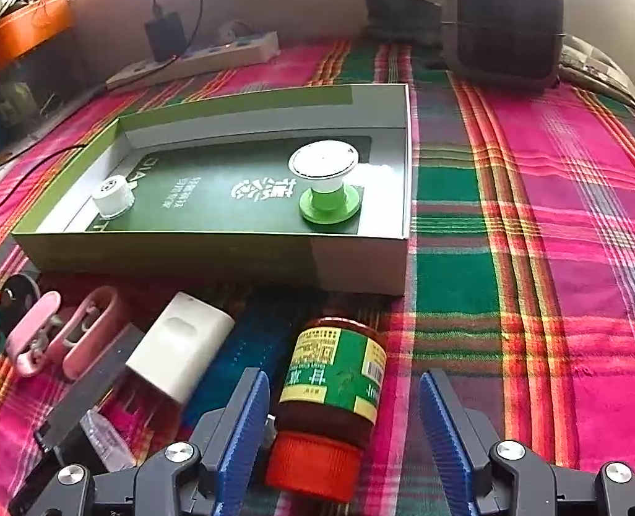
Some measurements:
Estimate the distance from the camera to the surface at (390, 117). A rough figure will do. Tell me briefly.
25 cm from the camera.
What depth does the camera see the surface at (437, 409) at? A rough figure will do. Tell me briefly.
Roughly 9 cm from the viewpoint.
Depth reading at the surface at (109, 91)? A rough figure will do. Tell me briefly.
Depth: 47 cm.
Between the surface at (390, 416) and the surface at (552, 500), which is further from where the shot was taken? Tell me briefly.
Looks like the surface at (390, 416).
Estimate the true distance between the surface at (390, 117) and the surface at (552, 500). A rough figure will do. Tell me briefly.
Somewhere around 24 cm.
Distance between the surface at (437, 409) and the surface at (541, 384) please
A rough figure will do. Tell me briefly.
It's about 6 cm.
distance from the surface at (390, 416) to the surface at (349, 266)? A rough figure will do. Tell me briefly.
About 6 cm apart.
Camera-to-surface at (541, 384) range? A rough figure will do. Tell me briefly.
Its depth is about 12 cm.
